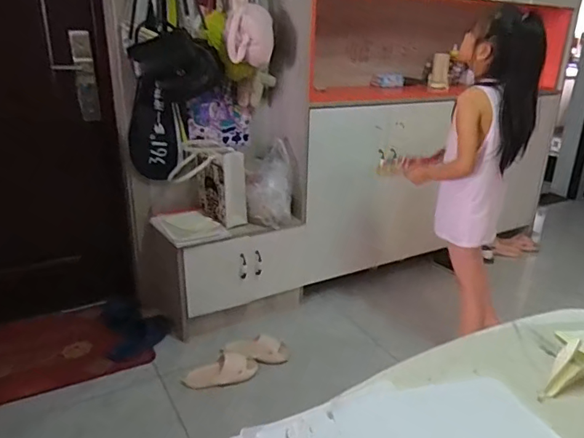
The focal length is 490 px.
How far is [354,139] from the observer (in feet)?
6.820

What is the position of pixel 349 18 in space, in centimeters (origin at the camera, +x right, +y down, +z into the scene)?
(26.6, -91.7, 222.6)

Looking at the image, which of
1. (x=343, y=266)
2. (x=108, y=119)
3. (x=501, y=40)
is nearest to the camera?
(x=501, y=40)

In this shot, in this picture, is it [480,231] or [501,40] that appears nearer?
[501,40]

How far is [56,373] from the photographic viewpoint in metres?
1.837

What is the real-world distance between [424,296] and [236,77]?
1.328 meters

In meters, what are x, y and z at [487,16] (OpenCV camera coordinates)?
(0.589, -0.609, 1.438)

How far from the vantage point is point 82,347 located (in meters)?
2.092

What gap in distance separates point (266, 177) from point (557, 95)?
1.688 m

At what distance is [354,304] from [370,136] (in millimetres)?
774

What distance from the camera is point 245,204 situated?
1.970 metres

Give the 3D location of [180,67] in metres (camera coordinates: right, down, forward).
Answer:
(-0.406, -0.552, 1.806)

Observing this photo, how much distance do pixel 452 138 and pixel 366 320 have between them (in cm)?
95.6

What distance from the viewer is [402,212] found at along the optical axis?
240.1cm

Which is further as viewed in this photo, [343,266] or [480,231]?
[343,266]

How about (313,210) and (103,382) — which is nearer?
(103,382)

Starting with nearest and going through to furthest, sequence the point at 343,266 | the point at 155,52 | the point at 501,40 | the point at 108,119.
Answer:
the point at 501,40, the point at 155,52, the point at 108,119, the point at 343,266

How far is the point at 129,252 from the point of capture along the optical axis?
230.1 cm

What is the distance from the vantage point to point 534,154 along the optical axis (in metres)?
2.625

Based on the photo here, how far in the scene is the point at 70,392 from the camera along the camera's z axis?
1.780 metres

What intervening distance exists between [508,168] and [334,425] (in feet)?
4.087

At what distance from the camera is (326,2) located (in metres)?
2.105

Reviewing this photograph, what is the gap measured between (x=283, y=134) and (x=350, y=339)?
0.903 meters
